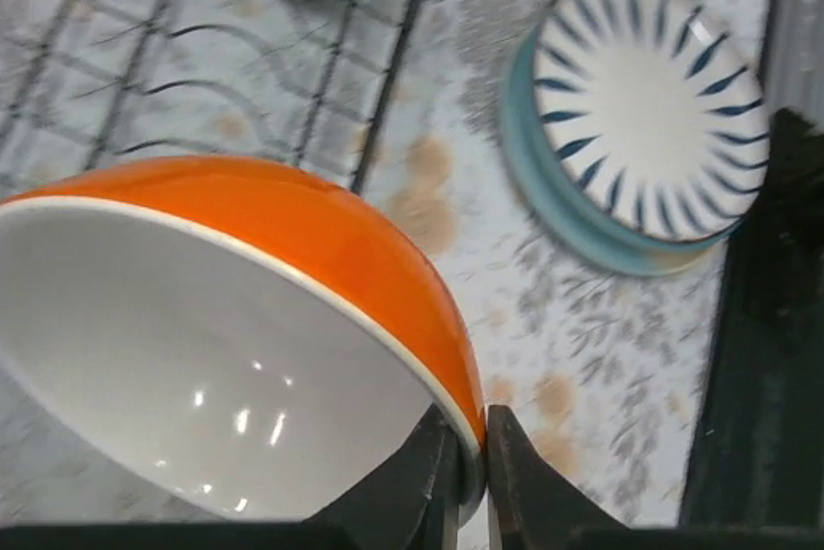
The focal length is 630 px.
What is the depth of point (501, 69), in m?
0.438
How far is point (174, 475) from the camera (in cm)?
16.8
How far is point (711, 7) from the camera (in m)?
0.532
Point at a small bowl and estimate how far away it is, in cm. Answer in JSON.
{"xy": [230, 326], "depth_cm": 16.8}
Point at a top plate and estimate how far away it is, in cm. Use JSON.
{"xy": [647, 96], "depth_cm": 45.0}
